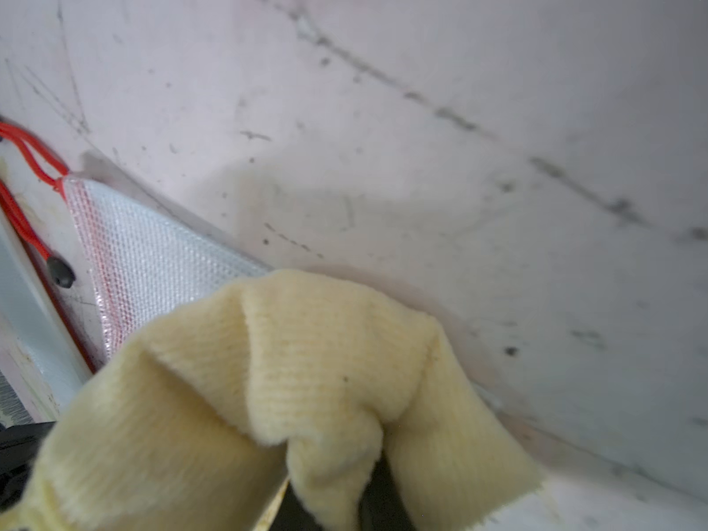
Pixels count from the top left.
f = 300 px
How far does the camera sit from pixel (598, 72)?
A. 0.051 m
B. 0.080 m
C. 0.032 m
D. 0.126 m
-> A
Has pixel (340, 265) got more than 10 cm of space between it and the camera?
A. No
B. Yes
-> A
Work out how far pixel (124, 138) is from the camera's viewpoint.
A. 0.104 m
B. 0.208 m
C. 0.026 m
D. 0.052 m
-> A
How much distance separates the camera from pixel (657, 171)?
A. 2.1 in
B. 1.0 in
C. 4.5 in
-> A
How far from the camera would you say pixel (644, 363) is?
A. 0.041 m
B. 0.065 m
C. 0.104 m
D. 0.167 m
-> B
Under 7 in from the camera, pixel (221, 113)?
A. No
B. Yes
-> B
